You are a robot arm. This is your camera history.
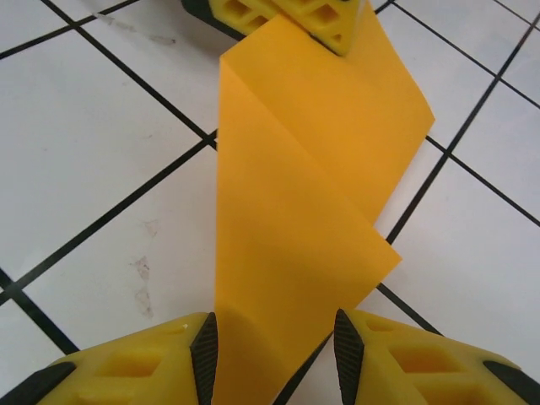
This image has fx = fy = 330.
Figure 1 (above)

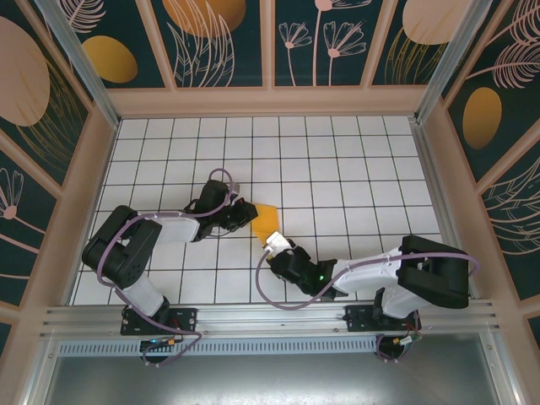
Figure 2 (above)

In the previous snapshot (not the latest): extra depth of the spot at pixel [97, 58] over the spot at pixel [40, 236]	4.3 centimetres
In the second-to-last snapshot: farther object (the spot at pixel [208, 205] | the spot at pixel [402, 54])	the spot at pixel [402, 54]
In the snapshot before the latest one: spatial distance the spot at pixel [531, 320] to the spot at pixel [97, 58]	25.5 centimetres
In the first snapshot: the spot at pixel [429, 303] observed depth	15.3 centimetres
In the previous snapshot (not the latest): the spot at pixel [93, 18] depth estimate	18.3 centimetres
